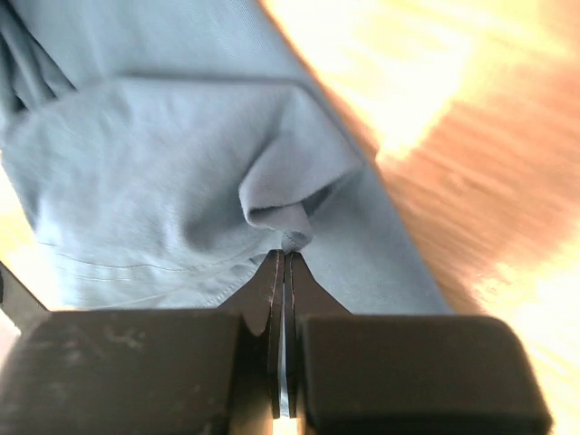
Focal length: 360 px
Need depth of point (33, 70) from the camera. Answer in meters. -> The camera is 0.221 meters from point (33, 70).
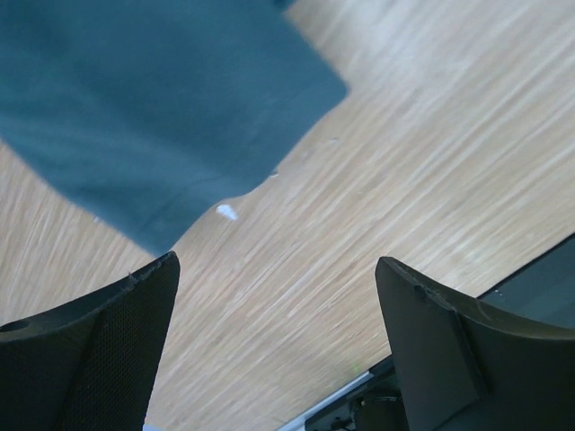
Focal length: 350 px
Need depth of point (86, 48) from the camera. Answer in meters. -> The camera is 0.165 meters from point (86, 48).
